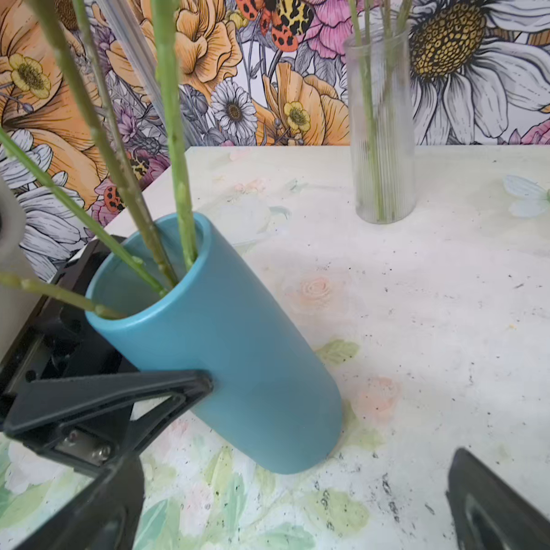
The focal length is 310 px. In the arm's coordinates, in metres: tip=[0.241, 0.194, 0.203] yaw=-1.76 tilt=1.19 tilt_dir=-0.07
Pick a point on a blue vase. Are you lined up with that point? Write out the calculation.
Blue vase: pixel (219, 327)
Where the gripper would land if lowered straight down: (368, 529)
Error right in the image: about -0.040 m
Error up in the image: about 0.056 m
Image right, in the arm's axes = (cos(yaw), sin(yaw)) = (cos(-1.76), sin(-1.76)) = (-0.188, -0.982)
Image up, in the arm's axes = (-sin(yaw), cos(yaw)) = (0.982, -0.188)
Move = error right * image right + error up * image up = -0.040 * (-0.188, -0.982) + 0.056 * (0.982, -0.188) = (0.063, 0.029) m
Goal = tip + move = (0.241, 0.194) + (0.063, 0.029) = (0.304, 0.223) m
Distance to move = sqrt(0.063^2 + 0.029^2) = 0.069 m
Lined up (within 0.02 m)? 0.069 >= 0.02, so no
